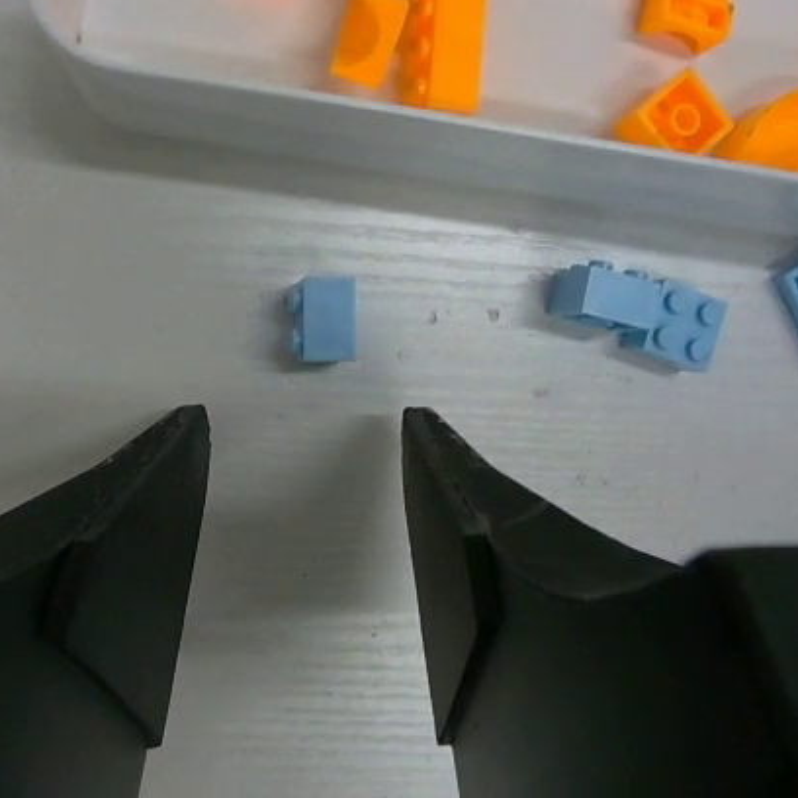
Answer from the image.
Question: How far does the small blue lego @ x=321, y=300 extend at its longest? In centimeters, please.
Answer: 1.6

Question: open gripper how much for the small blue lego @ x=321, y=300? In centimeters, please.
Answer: 1.1

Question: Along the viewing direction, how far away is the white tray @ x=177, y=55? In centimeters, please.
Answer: 15.2

